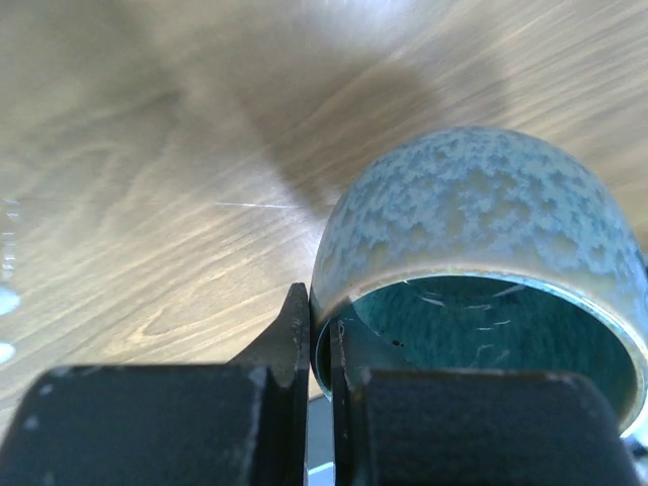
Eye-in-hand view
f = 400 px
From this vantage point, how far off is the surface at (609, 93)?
Roughly 21.1 cm.
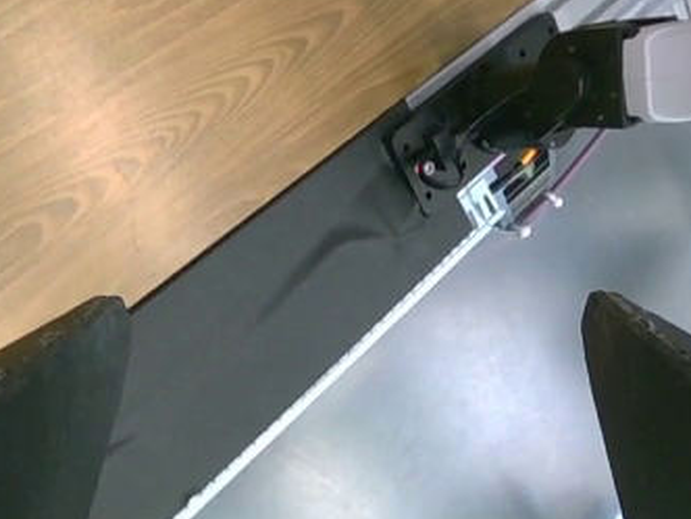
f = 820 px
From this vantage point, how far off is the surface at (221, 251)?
Roughly 50.2 cm.
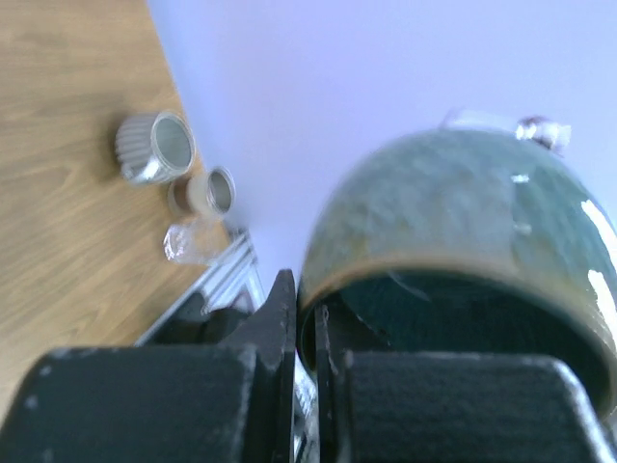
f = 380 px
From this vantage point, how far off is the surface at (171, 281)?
Roughly 62.1 cm.
